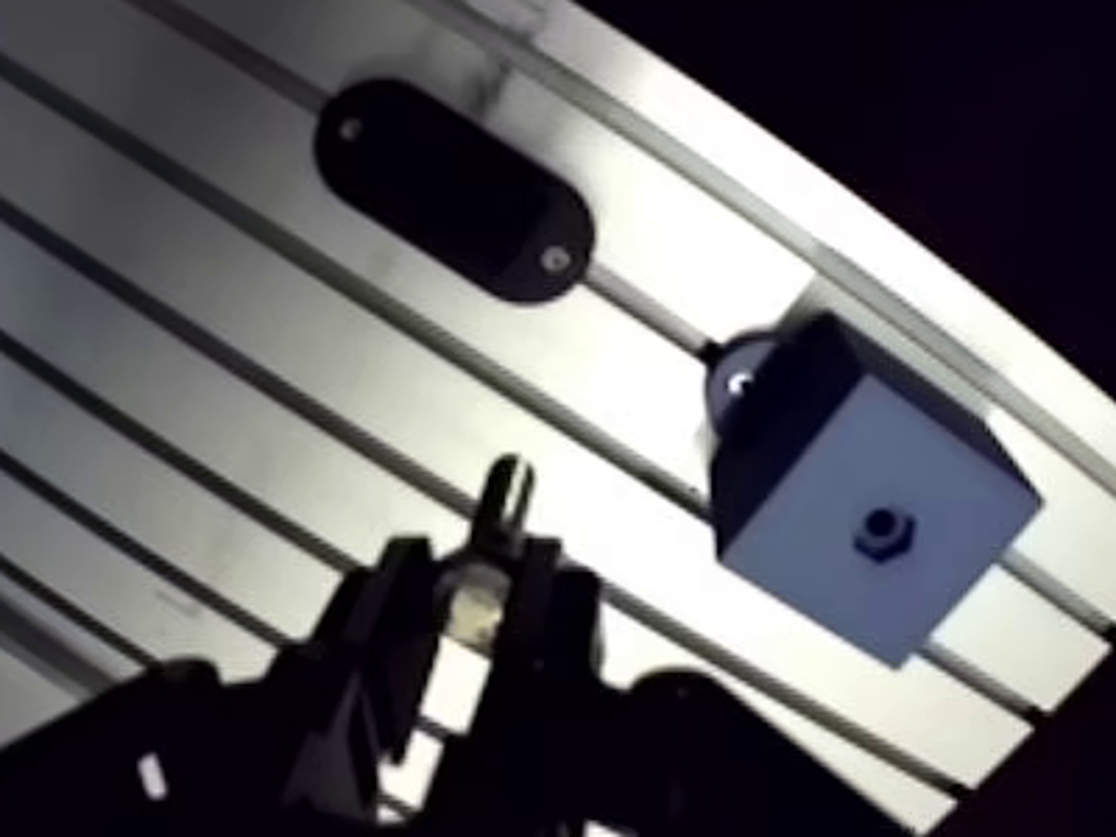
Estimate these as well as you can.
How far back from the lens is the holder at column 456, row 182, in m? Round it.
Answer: 0.34 meters, roughly.
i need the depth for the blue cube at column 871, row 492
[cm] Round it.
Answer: Approximately 32 centimeters.
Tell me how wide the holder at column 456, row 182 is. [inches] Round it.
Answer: 2 inches, roughly.
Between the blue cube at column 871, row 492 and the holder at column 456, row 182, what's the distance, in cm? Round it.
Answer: I get 17 centimeters.
